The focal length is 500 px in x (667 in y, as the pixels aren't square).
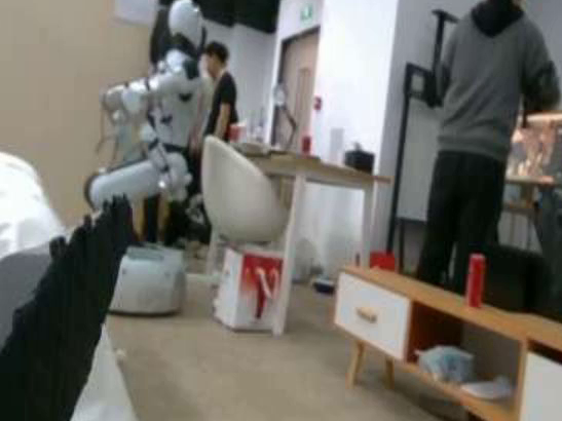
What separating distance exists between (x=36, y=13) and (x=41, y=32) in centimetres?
9.3

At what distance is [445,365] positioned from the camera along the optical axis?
169.5 cm

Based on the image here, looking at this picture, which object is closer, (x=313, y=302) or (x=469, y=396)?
(x=469, y=396)

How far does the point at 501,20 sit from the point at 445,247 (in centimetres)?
86.8

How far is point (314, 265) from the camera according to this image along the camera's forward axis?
13.541ft

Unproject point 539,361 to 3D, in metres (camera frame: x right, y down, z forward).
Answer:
(0.734, 0.320, 1.380)

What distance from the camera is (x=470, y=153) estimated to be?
2.38 metres

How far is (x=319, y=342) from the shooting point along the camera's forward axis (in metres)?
2.56

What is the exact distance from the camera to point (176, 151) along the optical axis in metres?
2.61

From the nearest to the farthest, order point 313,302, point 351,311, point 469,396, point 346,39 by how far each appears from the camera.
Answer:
1. point 469,396
2. point 351,311
3. point 313,302
4. point 346,39

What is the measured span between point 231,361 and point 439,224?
1.14 m

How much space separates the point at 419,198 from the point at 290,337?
1.74 m

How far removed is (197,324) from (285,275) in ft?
1.57

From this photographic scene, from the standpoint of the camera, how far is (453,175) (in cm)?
241.4

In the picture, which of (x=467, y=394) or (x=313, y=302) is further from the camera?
(x=313, y=302)

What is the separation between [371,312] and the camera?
6.498 feet

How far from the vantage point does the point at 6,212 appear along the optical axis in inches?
19.82

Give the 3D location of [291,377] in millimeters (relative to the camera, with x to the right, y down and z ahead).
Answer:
(48, 505, 2035)

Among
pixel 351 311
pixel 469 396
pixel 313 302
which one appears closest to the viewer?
pixel 469 396

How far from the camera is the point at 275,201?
2.92 metres

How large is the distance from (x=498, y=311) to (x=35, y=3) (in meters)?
3.16

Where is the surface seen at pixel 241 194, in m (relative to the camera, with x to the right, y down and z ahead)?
(-0.212, -0.075, 2.852)

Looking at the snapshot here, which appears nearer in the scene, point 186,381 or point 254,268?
point 186,381
